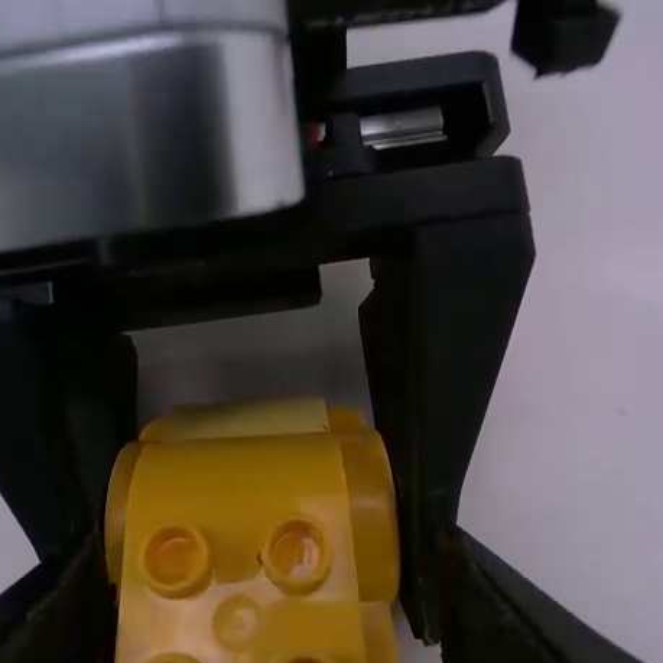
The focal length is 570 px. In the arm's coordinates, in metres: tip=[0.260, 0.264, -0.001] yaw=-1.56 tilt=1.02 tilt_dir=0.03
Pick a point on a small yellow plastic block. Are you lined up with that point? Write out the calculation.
Small yellow plastic block: pixel (252, 527)
Where the gripper would land if lowered vertically: (271, 561)
Offset right in the image ~ -0.002 m
Offset up in the image ~ 0.002 m
Image right, in the arm's axes = (cos(yaw), sin(yaw)) = (cos(-1.56), sin(-1.56)) = (0.011, -1.000)
Image up, in the arm's axes = (-sin(yaw), cos(yaw)) = (1.000, 0.011)
Move = offset right * image right + offset up * image up = -0.002 * (0.011, -1.000) + 0.002 * (1.000, 0.011) = (0.002, 0.002) m
New position = tip + move = (0.260, 0.264) + (0.002, 0.002) = (0.262, 0.266) m
Distance to move = sqrt(0.002**2 + 0.002**2) = 0.003 m
Lined up (within 0.02 m)? 0.003 < 0.02, so yes
